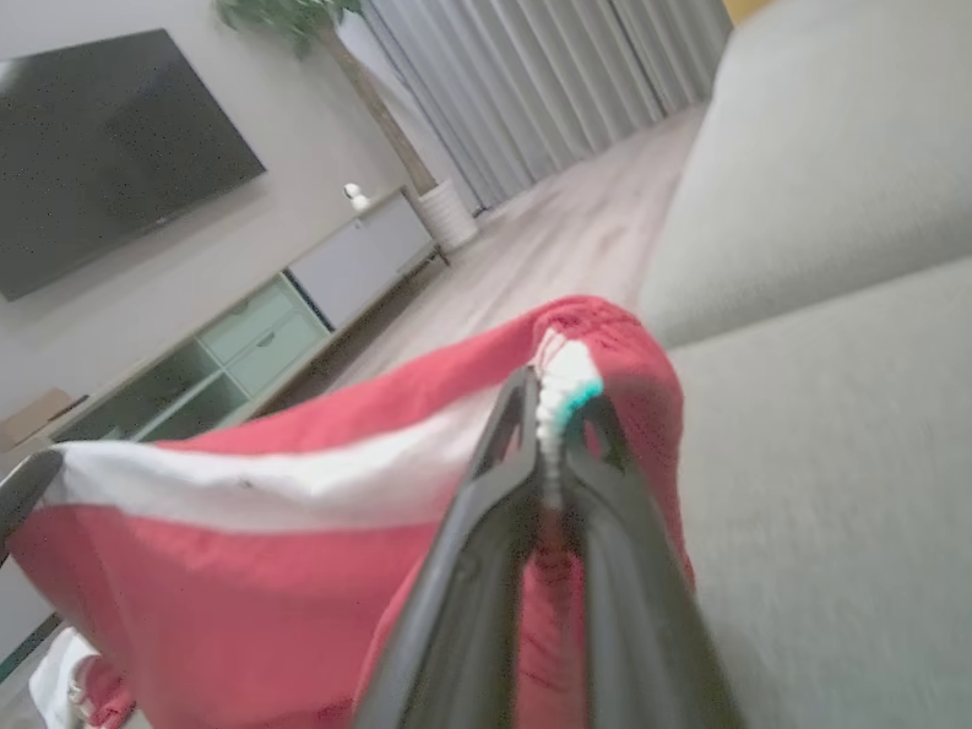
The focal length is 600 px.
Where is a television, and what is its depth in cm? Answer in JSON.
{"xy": [53, 148], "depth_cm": 206.6}
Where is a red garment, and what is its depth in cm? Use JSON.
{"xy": [222, 549], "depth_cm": 19.6}
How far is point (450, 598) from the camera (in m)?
0.063
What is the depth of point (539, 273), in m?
2.244
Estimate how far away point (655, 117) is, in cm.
363.6
